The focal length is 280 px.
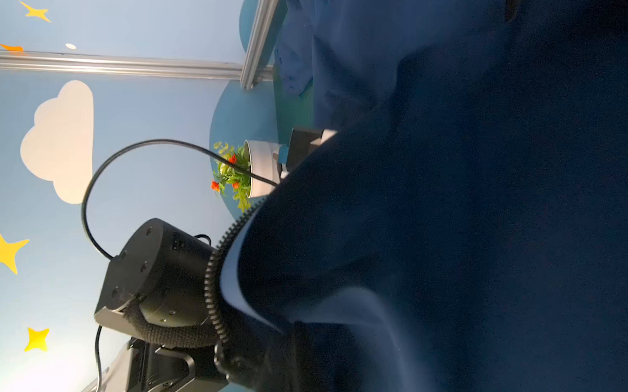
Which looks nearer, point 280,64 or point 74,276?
point 280,64

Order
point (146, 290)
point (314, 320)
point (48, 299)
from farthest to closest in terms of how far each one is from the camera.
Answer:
point (48, 299) > point (146, 290) > point (314, 320)

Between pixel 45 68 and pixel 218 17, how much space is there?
1.585ft

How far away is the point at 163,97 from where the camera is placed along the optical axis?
751 mm

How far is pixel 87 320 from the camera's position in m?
0.670

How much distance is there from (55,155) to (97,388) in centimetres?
67.2

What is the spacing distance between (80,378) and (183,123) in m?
0.669

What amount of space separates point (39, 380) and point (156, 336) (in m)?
0.810

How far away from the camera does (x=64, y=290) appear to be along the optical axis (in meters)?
0.652

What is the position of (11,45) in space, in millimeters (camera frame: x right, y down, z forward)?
(-732, -340, 577)

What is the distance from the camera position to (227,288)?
102 mm

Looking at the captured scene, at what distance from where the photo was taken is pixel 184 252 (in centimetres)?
17.4

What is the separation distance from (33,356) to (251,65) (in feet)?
2.869

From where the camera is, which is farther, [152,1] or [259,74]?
[259,74]

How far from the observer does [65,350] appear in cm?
65.0

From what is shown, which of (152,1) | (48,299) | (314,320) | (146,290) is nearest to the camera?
(314,320)

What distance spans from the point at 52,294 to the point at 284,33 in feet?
2.628

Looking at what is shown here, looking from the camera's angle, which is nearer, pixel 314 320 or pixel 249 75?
pixel 314 320

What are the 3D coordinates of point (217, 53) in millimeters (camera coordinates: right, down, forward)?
(-275, -378, 749)

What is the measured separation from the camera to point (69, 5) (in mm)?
506

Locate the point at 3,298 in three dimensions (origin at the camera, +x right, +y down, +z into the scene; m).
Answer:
(-0.751, 0.234, 0.604)

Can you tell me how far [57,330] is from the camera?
645 millimetres

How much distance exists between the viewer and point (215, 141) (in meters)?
0.800
